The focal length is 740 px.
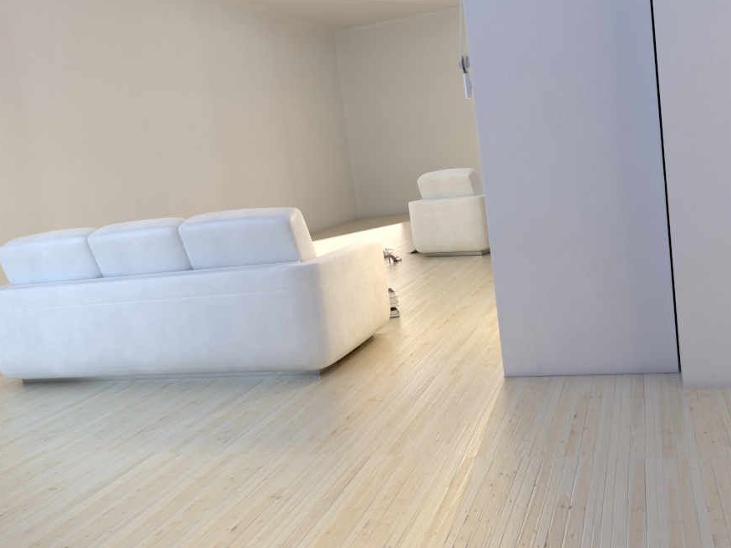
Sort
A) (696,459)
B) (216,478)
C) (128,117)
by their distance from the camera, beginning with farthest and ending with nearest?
(128,117), (216,478), (696,459)

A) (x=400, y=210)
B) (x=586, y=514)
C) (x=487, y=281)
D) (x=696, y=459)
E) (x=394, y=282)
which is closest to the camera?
(x=586, y=514)

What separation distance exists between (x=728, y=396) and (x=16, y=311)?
3.58 m

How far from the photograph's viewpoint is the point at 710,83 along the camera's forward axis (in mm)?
2590

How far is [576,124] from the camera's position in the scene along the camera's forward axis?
2.96 metres

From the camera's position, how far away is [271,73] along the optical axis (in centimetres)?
1148

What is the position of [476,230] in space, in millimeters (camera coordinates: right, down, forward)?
(1059, -410, 7026)

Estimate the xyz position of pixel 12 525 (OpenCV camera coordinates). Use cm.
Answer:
(-114, 81, 242)

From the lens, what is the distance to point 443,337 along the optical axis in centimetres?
412

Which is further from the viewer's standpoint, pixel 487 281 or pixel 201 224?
pixel 487 281

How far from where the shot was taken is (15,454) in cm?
312

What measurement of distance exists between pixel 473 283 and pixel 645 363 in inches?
105

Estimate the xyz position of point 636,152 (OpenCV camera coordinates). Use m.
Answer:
(1.07, -0.48, 2.90)

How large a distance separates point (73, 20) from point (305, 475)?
6.61 metres

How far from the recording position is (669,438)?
2.37 meters

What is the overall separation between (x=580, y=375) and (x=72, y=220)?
226 inches

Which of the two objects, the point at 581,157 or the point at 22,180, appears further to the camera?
the point at 22,180

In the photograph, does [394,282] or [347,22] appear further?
[347,22]

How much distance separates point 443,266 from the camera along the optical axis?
6.74m

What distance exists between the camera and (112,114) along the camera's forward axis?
799cm

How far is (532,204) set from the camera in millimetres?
3072

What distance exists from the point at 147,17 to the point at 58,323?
5719mm

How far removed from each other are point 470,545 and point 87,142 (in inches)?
268
